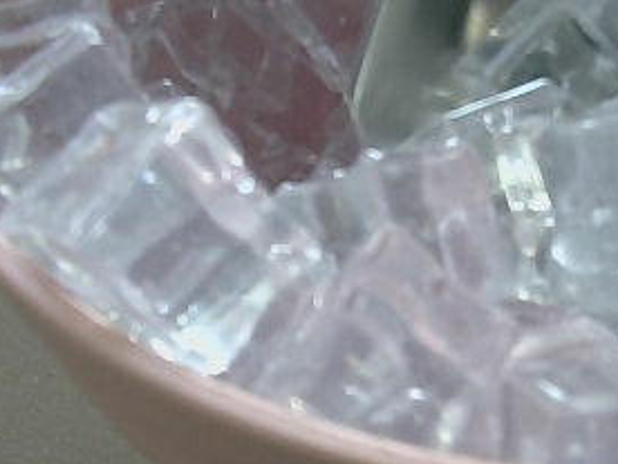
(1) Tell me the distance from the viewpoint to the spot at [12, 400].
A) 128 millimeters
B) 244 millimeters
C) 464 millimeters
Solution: B
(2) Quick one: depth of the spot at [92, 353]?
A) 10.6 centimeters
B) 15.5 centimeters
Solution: A
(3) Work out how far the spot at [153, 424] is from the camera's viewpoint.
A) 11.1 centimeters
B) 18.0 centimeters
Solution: A
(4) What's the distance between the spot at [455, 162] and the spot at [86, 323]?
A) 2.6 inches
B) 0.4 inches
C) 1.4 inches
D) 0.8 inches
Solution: A
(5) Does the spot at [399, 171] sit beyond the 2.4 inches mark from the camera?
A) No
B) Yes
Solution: B
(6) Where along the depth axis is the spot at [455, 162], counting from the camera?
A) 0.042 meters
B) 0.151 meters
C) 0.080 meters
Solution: B
